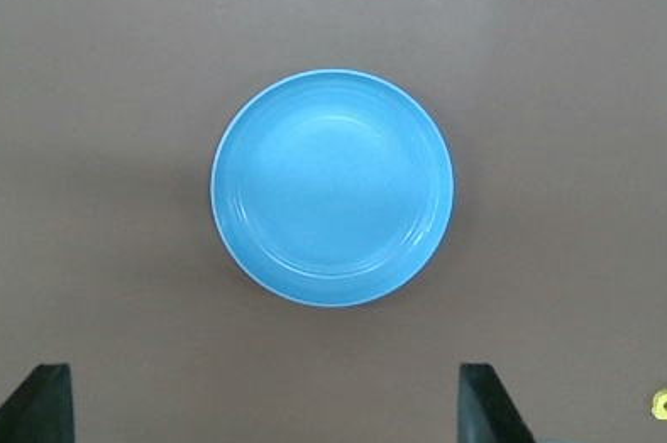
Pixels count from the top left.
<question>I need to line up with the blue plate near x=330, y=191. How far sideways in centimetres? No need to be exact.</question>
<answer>right 3 centimetres</answer>
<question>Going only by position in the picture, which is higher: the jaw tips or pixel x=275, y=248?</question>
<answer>pixel x=275, y=248</answer>
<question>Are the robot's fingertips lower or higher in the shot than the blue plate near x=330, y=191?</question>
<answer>lower</answer>
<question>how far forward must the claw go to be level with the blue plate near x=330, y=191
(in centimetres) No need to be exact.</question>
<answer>about 39 centimetres</answer>
